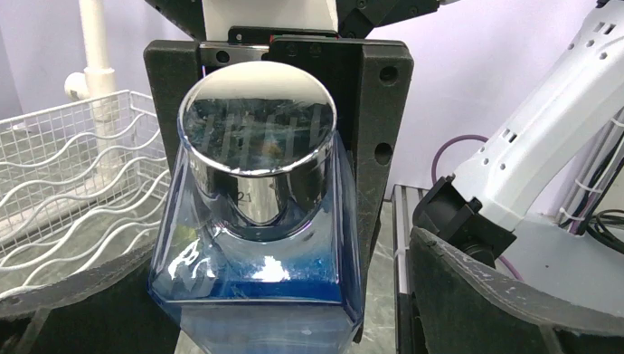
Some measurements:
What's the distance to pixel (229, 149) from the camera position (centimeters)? It's roughly 8.1 centimeters from the lens.
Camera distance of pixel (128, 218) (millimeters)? I'd say 500 millimeters.
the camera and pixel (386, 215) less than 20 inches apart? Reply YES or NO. NO.
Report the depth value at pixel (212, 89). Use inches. 3.6 inches from the camera.
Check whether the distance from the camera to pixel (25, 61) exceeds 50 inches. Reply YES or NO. NO.
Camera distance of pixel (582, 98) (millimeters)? 301 millimeters, roughly.
